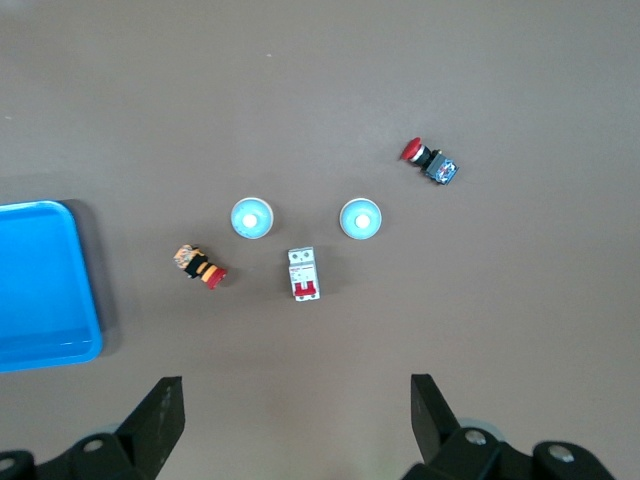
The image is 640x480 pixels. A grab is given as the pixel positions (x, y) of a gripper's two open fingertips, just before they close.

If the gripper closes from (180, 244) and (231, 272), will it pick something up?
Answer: Yes

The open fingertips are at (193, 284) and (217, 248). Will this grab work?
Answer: Yes

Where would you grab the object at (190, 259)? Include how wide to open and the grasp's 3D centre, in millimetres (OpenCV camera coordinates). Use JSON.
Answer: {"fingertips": [[192, 280], [212, 248]], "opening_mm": 63, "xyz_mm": [-190, 36, 612]}

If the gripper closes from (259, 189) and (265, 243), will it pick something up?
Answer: Yes

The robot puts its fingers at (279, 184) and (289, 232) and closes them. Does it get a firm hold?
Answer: No

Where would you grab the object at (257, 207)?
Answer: [[238, 195], [268, 238]]

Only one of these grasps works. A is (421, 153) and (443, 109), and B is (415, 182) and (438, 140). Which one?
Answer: B

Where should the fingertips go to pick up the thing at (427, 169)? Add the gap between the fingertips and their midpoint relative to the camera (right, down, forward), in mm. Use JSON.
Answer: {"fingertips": [[417, 177], [439, 145]], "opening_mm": 56, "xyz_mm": [160, -120, 582]}

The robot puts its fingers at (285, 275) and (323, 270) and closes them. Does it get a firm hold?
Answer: Yes

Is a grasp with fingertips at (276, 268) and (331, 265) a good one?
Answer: Yes

